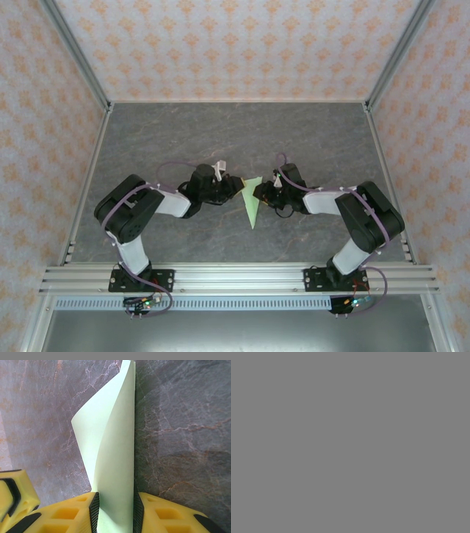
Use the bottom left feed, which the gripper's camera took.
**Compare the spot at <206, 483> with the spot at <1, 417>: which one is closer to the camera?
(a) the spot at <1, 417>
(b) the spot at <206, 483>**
(b) the spot at <206, 483>

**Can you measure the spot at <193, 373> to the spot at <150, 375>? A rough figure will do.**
1 in.

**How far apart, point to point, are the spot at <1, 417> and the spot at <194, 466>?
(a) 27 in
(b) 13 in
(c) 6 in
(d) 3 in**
(a) 27 in

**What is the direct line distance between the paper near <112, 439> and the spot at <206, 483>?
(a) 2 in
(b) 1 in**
(a) 2 in

